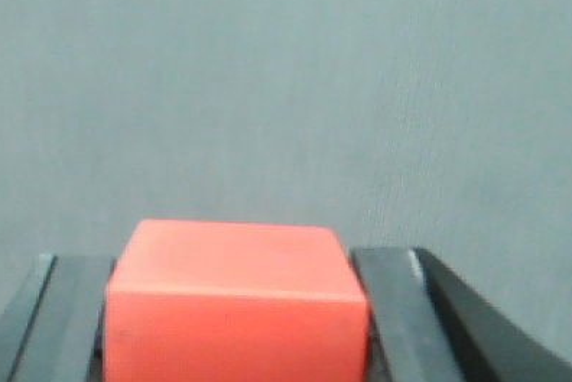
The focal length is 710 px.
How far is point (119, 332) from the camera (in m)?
0.092
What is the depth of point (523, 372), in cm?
7.9
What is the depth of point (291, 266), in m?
0.101
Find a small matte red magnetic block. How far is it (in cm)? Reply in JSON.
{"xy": [239, 320], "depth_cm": 9.2}
